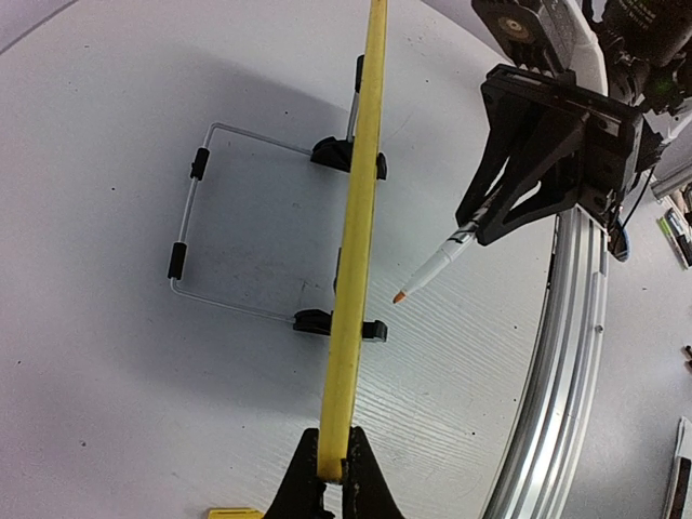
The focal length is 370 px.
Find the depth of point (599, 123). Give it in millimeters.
151 millimeters
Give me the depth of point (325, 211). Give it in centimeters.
32.5 centimeters
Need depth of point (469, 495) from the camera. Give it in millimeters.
272 millimeters
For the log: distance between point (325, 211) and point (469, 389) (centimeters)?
21.1 centimeters
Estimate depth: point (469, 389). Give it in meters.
0.310 meters
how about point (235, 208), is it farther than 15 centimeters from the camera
Yep
